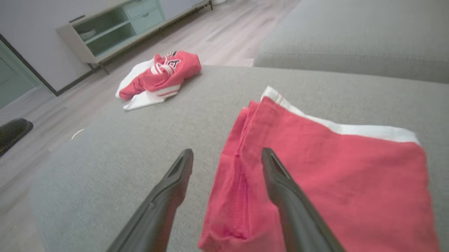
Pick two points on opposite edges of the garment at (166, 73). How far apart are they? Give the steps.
Physical size ~ 21.4 cm
Opposite edges: (121, 98), (197, 57)
Size in the image = sqrt((197 - 121)**2 + (98 - 57)**2) = 86 px
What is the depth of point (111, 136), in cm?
32.9
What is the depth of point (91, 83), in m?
1.747
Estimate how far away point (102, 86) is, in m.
1.605
